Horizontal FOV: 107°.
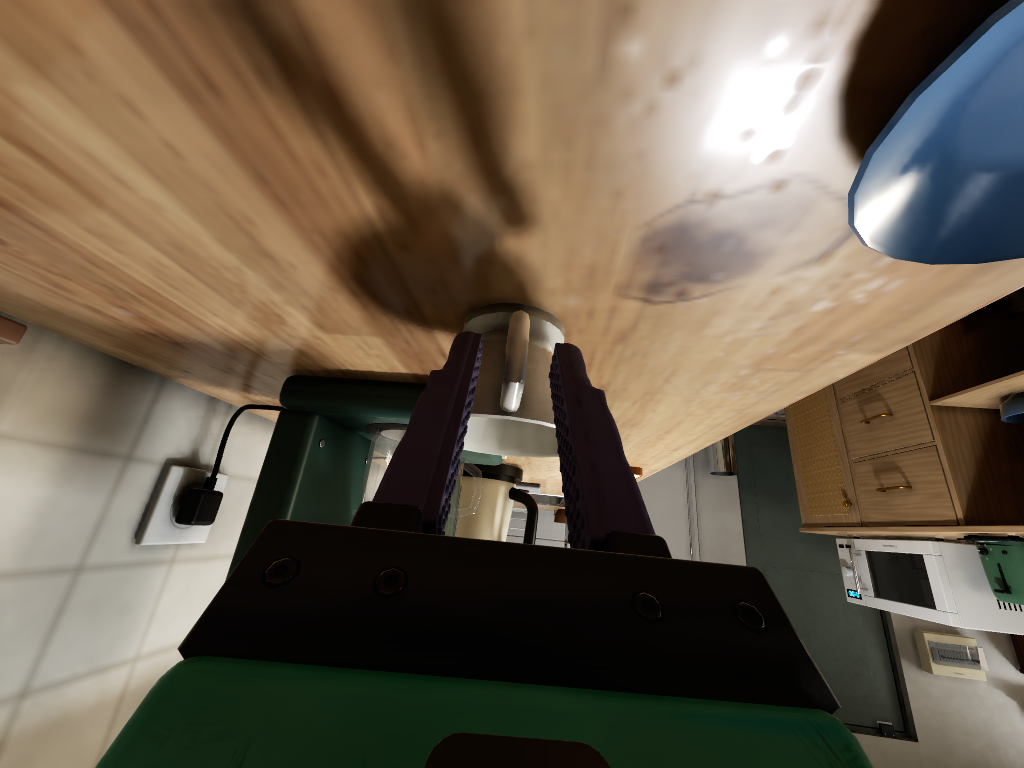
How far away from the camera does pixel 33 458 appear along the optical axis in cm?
31.7

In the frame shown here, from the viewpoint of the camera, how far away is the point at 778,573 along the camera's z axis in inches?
113.18

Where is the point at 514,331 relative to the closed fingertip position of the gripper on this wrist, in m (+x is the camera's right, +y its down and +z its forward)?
(-0.001, -0.010, -0.004)

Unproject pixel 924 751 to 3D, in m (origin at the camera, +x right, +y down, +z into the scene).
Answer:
(2.620, 2.335, 2.428)

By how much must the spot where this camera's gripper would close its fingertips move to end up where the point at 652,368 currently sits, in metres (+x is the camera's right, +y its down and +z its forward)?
(0.099, 0.002, 0.107)

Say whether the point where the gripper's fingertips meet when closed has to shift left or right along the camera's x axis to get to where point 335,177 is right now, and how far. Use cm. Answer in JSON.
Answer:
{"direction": "left", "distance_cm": 6.8}

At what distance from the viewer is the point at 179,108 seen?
0.124 metres

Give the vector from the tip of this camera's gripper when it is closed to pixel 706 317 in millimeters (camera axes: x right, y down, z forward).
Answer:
(103, -23, 39)

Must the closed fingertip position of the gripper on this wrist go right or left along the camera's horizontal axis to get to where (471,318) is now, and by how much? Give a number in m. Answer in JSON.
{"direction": "left", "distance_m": 0.026}

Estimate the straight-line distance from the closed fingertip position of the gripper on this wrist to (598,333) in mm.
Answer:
87

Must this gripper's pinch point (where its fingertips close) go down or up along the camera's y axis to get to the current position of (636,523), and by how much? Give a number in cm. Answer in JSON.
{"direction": "down", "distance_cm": 4.2}

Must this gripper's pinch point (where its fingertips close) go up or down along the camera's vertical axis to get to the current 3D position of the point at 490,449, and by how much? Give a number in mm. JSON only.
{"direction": "down", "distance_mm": 57}

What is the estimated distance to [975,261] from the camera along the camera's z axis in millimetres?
125

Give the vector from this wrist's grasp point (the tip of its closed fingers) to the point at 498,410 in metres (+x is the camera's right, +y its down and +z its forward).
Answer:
(-0.008, 0.025, 0.006)

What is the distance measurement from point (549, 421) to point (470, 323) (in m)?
0.083

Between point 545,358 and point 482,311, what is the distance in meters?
0.045

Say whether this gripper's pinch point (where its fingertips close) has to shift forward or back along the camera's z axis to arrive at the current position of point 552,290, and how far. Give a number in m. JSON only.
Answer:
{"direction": "forward", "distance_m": 0.030}

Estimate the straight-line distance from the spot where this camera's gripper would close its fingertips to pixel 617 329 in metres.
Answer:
0.088

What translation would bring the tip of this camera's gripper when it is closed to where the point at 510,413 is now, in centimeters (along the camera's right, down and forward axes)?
(-0.3, 2.6, 0.5)

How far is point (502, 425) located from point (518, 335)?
11.0 centimetres
